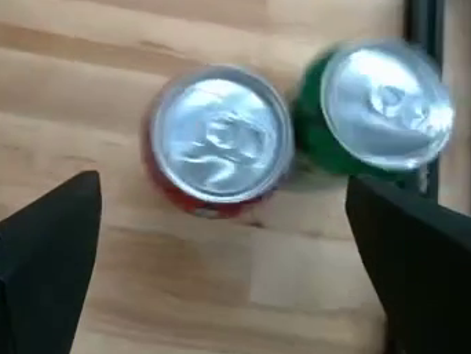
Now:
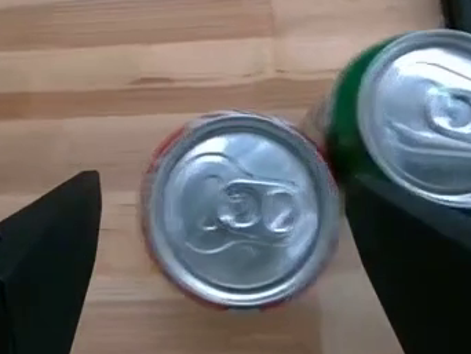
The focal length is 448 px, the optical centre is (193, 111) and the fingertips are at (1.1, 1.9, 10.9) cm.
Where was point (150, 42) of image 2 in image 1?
[160, 13]
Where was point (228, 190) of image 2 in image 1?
[216, 120]
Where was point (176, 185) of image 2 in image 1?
[177, 108]
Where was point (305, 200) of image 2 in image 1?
[269, 138]
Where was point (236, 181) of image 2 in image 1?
[223, 114]
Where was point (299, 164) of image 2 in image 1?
[270, 113]
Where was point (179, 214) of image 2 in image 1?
[176, 130]
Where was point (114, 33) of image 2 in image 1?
out of view
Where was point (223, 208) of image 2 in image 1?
[211, 132]
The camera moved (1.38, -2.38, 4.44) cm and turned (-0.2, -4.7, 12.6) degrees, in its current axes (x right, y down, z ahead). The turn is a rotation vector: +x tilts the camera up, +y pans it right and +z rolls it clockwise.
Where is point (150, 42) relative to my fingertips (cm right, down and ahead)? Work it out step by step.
In image 1: (160, 13)
Lens distortion: small
Corrected for the turn = (160, 13) rotated by (0.2, 4.7, -12.6) degrees = (176, 17)
Parallax in x = 176 - 150 = 26 px
Pixels from centre = 176 - 193 = -17 px
Depth = (focal length · move right - pixels from centre · move ahead) / parallax = (448 · 1.38 - (-17) · 4.44) / 26 = (618.24 - (-75.48)) / 26 = 693.72 / 26 = 26.7 cm
Right of the camera = (x - centre x) · depth / focal length = (150 - 193) · 26.7 / 448 = -2.6 cm
Down from the camera = (y - centre y) · depth / focal length = (42 - 111) · 26.7 / 448 = -4.1 cm
From the fingertips = (right, down, depth) - fingertips = (-2.6, -4.1, 26.7) - (1.1, 1.9, 10.9) = (-3.7, -6.0, 15.8) cm
Is that point where the fingertips would close? no
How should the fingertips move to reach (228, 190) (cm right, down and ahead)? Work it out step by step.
In image 1: (216, 120)
Lens distortion: small
Corrected for the turn = (216, 120) rotated by (0.2, 4.7, -12.6) degrees = (254, 109)
Parallax in y = 109 - 190 = -81 px
Pixels from centre = 109 - 111 = -2 px
Depth = (focal length · move down - pixels from centre · move ahead) / parallax = (448 · (-2.38) - (-2) · 4.44) / (-81) = (-1066.24 - (-8.88)) / (-81) = -1057.36 / (-81) = 13.1 cm
Right of the camera = (x - centre x) · depth / focal length = (228 - 193) · 13.1 / 448 = 1.0 cm
Down from the camera = (y - centre y) · depth / focal length = (190 - 111) · 13.1 / 448 = 2.3 cm
From the fingertips = (right, down, depth) - fingertips = (1.0, 2.3, 13.1) - (1.1, 1.9, 10.9) = (-0.1, 0.4, 2.2) cm
Is that point where the fingertips would close? no
